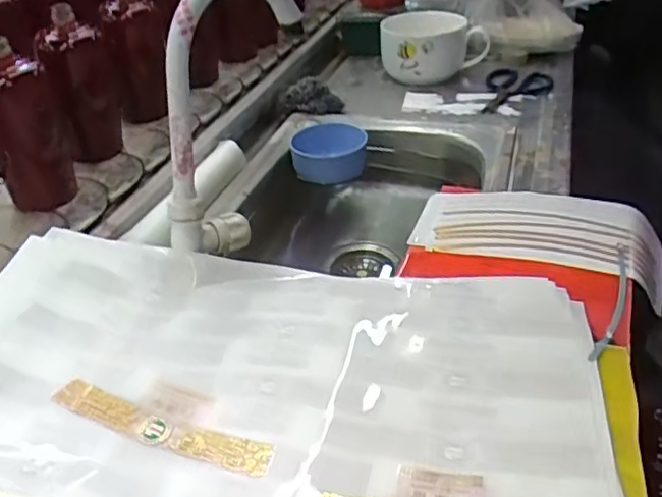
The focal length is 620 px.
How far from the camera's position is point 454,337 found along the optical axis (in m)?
0.540

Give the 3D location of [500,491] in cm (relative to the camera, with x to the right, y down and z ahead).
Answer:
(11.4, 16.3, 41.9)

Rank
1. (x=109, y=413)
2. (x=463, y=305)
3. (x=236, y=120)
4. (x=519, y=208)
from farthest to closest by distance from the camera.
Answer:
(x=236, y=120)
(x=519, y=208)
(x=463, y=305)
(x=109, y=413)

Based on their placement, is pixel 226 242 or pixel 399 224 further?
pixel 399 224

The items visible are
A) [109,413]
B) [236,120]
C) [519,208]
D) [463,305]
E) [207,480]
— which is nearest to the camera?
[207,480]

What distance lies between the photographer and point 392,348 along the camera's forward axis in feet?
1.758

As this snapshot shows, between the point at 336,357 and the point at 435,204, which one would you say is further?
the point at 435,204

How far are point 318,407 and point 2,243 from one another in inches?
16.64

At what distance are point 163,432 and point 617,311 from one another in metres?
0.412

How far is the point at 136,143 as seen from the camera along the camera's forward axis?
86.4 centimetres

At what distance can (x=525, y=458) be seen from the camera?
17.16 inches

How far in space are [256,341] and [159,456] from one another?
0.437 ft

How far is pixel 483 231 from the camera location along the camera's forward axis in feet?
2.242

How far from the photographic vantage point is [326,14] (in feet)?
4.335

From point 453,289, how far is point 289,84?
0.538 m

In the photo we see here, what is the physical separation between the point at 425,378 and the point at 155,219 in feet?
1.084

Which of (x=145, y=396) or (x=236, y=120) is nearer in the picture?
(x=145, y=396)

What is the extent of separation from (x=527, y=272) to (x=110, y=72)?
2.060 feet

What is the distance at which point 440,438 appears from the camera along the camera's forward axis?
0.454 meters

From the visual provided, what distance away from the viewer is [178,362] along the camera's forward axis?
1.770ft

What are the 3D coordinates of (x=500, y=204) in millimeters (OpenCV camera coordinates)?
(196, -51, 721)

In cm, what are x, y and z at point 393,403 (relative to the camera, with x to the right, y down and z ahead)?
(4.9, 12.2, 48.9)

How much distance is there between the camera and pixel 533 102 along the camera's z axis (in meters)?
1.032
